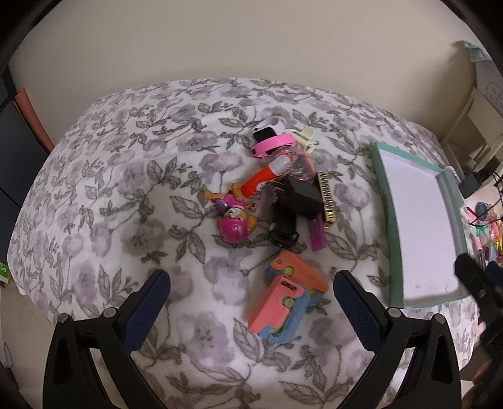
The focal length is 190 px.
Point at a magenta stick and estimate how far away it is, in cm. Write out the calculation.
Position in the image: (317, 236)
Opposite edges: (315, 218), (319, 250)
Span in pixels = sqrt((319 - 315)**2 + (250 - 218)**2) = 32 px
Physical span ~ 4.0 cm
Distance = focal length * physical span / span in pixels = 190 * 4.0 / 32 = 23.8 cm
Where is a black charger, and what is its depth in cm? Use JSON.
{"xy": [301, 198], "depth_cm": 20.8}
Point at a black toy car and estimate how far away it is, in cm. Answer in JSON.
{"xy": [283, 227], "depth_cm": 20.7}
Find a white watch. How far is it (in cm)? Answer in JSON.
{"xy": [267, 130], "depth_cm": 27.1}
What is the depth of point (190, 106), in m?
0.368
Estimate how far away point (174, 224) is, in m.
0.242
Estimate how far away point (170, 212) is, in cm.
25.0
